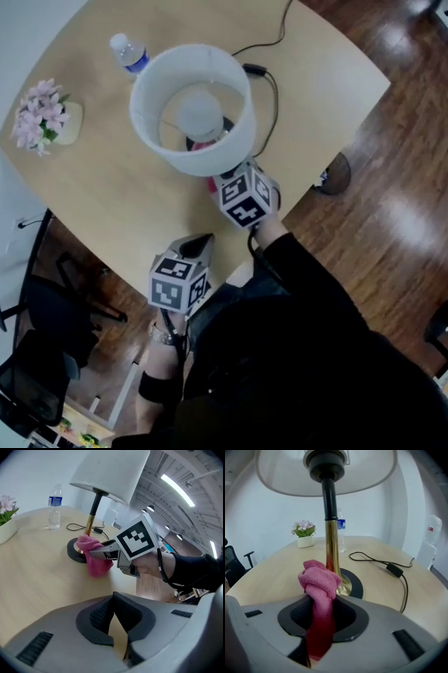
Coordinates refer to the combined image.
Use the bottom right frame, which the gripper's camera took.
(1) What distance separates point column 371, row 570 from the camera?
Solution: 22.7 centimetres
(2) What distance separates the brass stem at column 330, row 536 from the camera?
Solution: 8.4 centimetres
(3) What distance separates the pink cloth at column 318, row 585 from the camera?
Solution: 8.1 centimetres
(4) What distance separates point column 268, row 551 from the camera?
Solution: 78.8 centimetres
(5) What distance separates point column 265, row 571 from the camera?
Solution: 19.2 centimetres
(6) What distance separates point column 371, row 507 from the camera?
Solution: 64.5 centimetres
